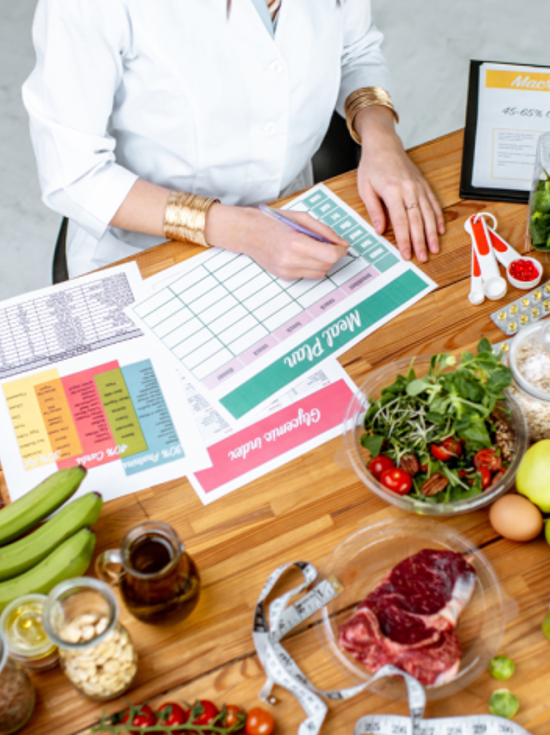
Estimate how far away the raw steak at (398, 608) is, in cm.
95.2
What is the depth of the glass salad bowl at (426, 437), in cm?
106.4
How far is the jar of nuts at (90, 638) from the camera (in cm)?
88.1
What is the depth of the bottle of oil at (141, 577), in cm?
93.8
